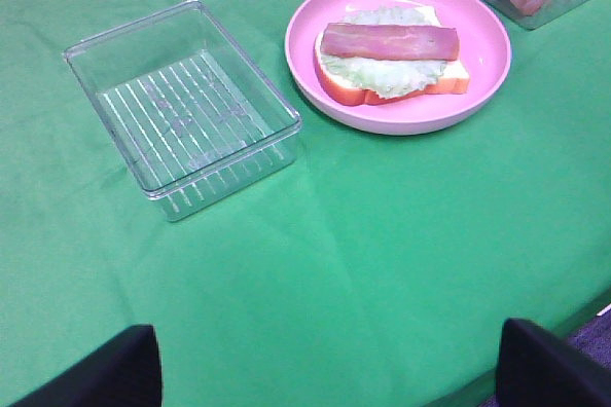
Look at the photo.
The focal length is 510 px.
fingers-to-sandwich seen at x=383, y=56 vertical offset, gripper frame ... Up 5 centimetres
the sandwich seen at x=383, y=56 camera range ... 47 centimetres
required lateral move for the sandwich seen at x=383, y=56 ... Right
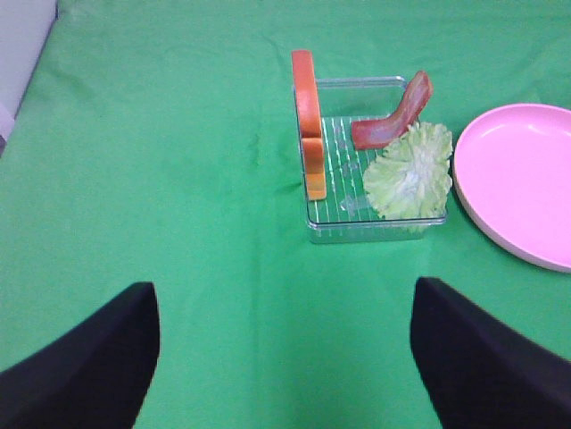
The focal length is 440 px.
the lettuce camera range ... 47 centimetres
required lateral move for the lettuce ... Right
